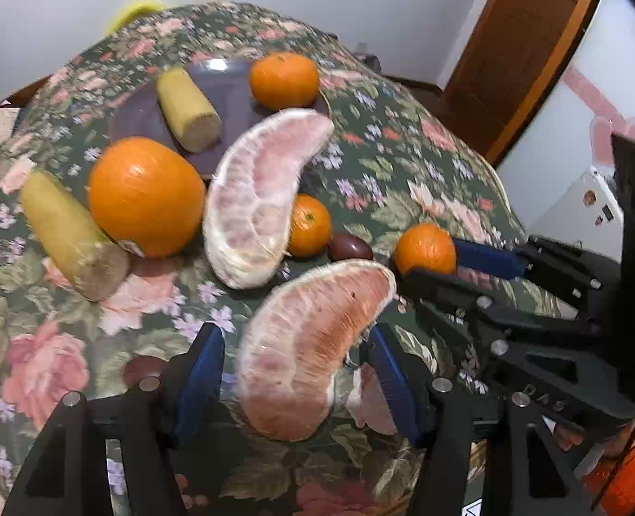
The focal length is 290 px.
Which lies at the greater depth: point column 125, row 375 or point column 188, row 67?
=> Point column 188, row 67
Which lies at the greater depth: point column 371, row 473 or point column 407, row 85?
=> Point column 407, row 85
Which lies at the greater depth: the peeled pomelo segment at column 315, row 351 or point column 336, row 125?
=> Point column 336, row 125
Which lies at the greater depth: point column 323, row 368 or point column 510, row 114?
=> Point column 510, row 114
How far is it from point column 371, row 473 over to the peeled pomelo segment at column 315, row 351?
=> Approximately 6.4 cm
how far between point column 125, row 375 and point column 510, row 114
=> Approximately 218.1 cm
